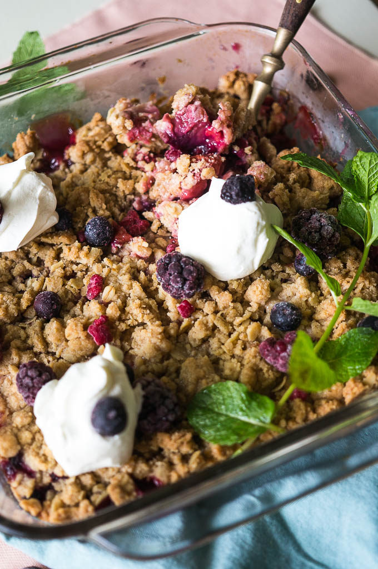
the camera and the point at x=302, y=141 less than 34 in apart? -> Yes.
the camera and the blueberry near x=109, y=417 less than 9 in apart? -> No.
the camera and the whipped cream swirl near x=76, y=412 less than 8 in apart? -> No.
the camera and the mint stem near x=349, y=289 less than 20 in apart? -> Yes.
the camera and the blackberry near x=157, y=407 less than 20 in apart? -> Yes.
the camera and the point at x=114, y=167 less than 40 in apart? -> Yes.
